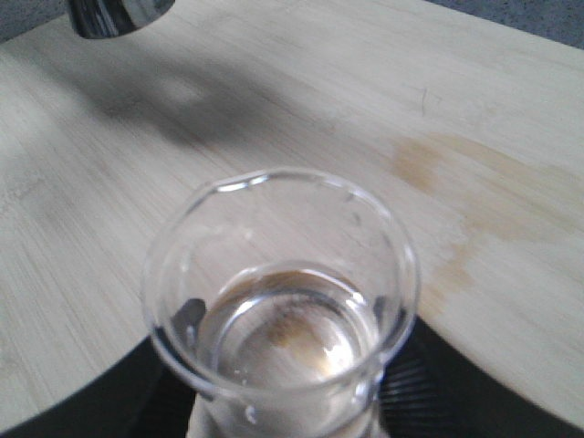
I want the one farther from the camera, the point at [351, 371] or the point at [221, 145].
The point at [221, 145].
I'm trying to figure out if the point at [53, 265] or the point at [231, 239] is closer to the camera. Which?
The point at [231, 239].
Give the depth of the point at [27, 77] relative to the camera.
26.5cm.
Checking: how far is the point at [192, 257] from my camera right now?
12.9cm.
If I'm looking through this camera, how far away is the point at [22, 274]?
16.7cm.
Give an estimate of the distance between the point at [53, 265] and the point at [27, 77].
15.5cm.
